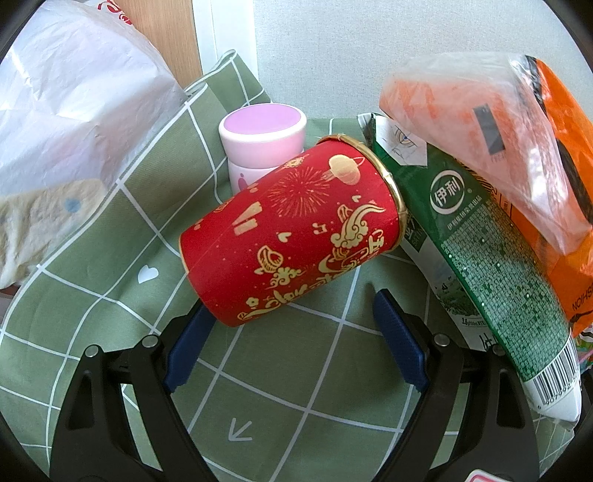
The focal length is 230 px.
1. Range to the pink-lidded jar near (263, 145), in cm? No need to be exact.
Approximately 12 centimeters
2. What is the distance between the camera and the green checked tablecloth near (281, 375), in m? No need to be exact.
Approximately 0.10 meters
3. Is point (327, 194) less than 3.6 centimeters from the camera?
No
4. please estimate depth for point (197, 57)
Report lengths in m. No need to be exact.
Approximately 0.13 meters
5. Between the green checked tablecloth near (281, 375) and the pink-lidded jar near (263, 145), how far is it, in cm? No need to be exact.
Approximately 12 centimeters
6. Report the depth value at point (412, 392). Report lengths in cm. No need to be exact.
Approximately 9 centimeters
